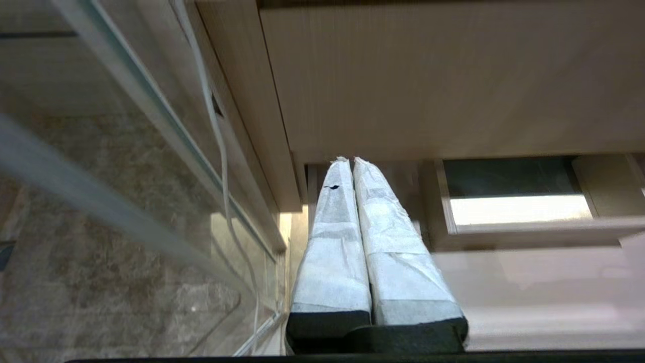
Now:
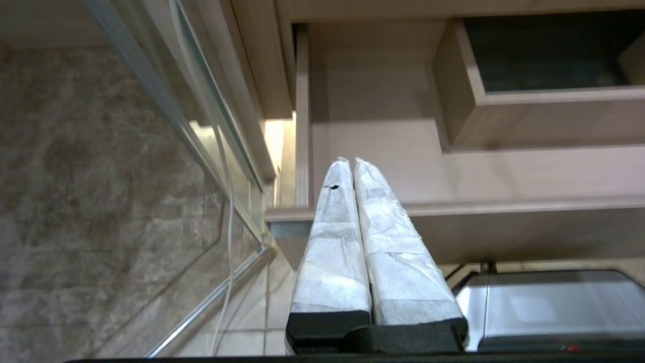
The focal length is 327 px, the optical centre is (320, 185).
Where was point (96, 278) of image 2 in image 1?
[137, 338]
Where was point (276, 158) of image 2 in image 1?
[288, 231]
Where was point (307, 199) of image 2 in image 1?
hidden
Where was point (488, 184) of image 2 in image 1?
[461, 283]
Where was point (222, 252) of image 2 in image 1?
[243, 317]
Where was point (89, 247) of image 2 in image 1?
[130, 310]
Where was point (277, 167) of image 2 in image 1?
[288, 239]
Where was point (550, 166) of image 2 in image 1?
[512, 266]
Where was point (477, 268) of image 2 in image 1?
hidden
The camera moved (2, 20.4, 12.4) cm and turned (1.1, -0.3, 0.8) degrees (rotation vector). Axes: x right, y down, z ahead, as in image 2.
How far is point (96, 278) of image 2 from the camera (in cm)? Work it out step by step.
Same point in image 1: (137, 338)
Lens distortion: small
Without the rotation = (137, 338) rotated by (-1.1, 0.3, -0.8) degrees = (140, 348)
Parallax in y = 348 − 278 = 70 px
Pixels from centre = 348 − 185 = 163 px
Depth = (focal length × move down − pixels from centre × move ahead) / parallax = (327 × 20.4 − 163 × 12.4) / 70 = (6670.8 − 2021.2) / 70 = 4649.6 / 70 = 66.4 cm
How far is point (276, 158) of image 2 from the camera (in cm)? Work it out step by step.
Same point in image 1: (288, 231)
Lens distortion: small
Without the rotation = (288, 231) rotated by (-1.1, 0.3, -0.8) degrees = (290, 238)
Parallax in y = 238 − 158 = 80 px
Pixels from centre = 238 − 185 = 53 px
Depth = (focal length × move down − pixels from centre × move ahead) / parallax = (327 × 20.4 − 53 × 12.4) / 80 = (6670.8 − 657.2) / 80 = 6013.6 / 80 = 75.2 cm
